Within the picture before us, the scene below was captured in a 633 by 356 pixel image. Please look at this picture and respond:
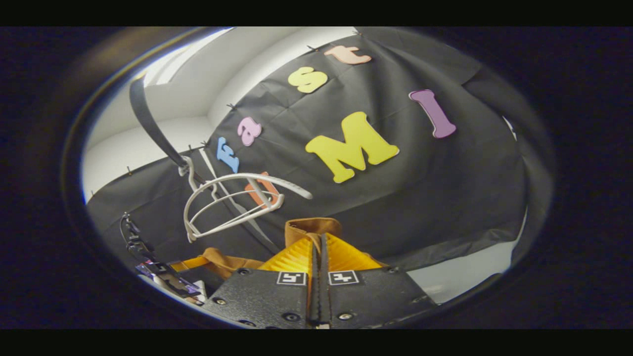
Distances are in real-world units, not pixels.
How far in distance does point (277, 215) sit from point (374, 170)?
0.726 meters

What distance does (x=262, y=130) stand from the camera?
0.713m

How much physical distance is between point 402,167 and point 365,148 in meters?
0.177

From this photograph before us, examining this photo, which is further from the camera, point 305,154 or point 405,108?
point 305,154

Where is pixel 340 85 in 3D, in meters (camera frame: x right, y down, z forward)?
(0.094, -0.470, 0.440)

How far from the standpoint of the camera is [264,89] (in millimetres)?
576

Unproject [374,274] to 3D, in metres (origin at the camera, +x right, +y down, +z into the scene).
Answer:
(0.032, 0.054, 0.065)

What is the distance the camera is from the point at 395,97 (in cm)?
37.9

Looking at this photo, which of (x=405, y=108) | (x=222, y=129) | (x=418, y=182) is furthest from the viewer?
(x=222, y=129)

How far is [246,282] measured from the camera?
57 mm

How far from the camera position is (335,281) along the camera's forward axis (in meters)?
0.063

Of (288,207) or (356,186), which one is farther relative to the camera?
(288,207)

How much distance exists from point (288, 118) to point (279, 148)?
18.6 centimetres

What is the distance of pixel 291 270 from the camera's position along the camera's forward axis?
0.272 feet

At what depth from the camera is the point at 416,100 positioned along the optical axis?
34.1 cm

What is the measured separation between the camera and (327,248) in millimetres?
113

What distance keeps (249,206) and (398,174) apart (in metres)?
1.026
